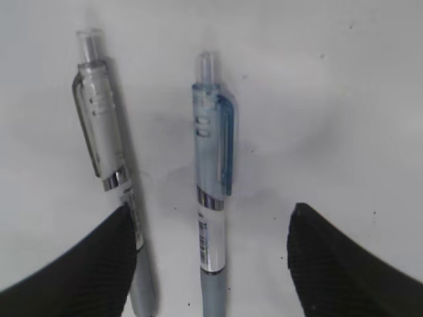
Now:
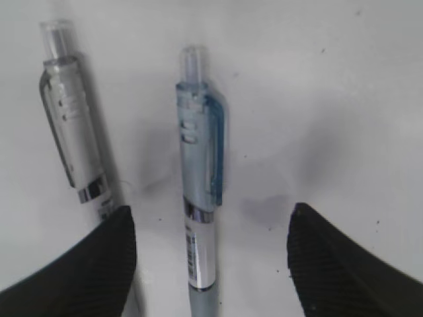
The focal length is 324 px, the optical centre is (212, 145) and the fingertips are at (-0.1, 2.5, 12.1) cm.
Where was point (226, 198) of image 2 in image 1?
[235, 188]
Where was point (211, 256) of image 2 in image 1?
[221, 242]
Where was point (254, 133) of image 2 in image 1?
[260, 129]
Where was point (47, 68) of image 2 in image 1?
[81, 70]
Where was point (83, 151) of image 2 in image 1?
[109, 144]
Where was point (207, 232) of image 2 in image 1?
[217, 219]
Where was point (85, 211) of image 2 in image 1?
[108, 197]
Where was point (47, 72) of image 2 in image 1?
[80, 74]
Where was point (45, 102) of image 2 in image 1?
[76, 99]
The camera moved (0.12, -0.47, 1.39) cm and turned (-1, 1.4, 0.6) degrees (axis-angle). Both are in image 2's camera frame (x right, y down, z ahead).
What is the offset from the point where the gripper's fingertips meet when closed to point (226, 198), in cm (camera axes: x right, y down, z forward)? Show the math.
Same point in image 1: (235, 188)
Lens distortion: small
With the camera's turn undone = (235, 188) rotated by (1, -1.4, -0.6) degrees = (227, 182)
Shift in y = 182 - 198 = -16 px
Pixels from centre = 182 - 145 = 37 px
Depth = (focal length × move down - pixels from centre × move ahead) / shift = (324 × (-0.47) - 37 × 1.39) / (-16) = (-152.28 - 51.43) / (-16) = -203.71 / (-16) = 12.7 cm
Right of the camera = (x - centre x) × depth / focal length = (226 - 212) × 12.7 / 324 = 0.5 cm
Down from the camera = (y - centre y) × depth / focal length = (198 - 145) × 12.7 / 324 = 2.1 cm
From the fingertips = (right, down, depth) - fingertips = (0.5, 2.1, 12.7) - (-0.1, 2.5, 12.1) = (0.6, -0.4, 0.6) cm
Between the fingers? maybe
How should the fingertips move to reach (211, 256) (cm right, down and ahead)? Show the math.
Same point in image 1: (221, 242)
Lens distortion: small
With the camera's turn undone = (221, 242) rotated by (1, -1.4, -0.6) degrees = (214, 236)
Shift in y = 236 - 256 = -20 px
Pixels from centre = 236 - 145 = 91 px
Depth = (focal length × move down - pixels from centre × move ahead) / shift = (324 × (-0.47) - 91 × 1.39) / (-20) = (-152.28 - 126.49) / (-20) = -278.77 / (-20) = 13.9 cm
Right of the camera = (x - centre x) × depth / focal length = (211 - 212) × 13.9 / 324 = 0.0 cm
Down from the camera = (y - centre y) × depth / focal length = (256 - 145) × 13.9 / 324 = 4.8 cm
From the fingertips = (right, down, depth) - fingertips = (0.0, 4.8, 13.9) - (-0.1, 2.5, 12.1) = (0.1, 2.3, 1.8) cm
Between the fingers? no
